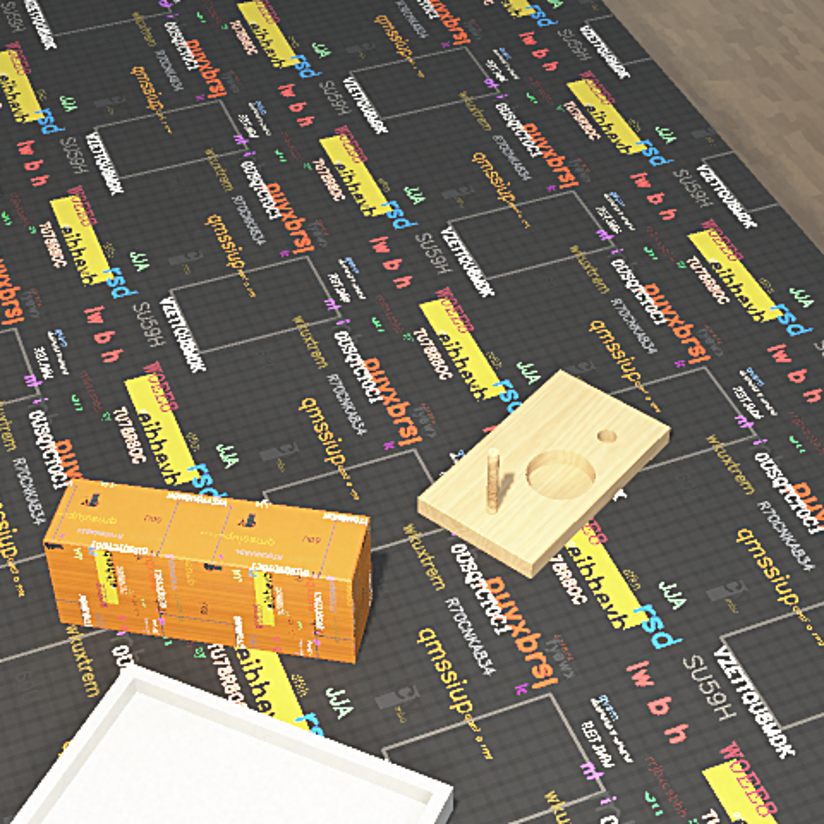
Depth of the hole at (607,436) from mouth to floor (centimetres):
0.8 cm
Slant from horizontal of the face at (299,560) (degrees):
0 degrees
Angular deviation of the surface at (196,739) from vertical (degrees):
90 degrees
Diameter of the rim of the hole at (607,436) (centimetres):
1.0 cm
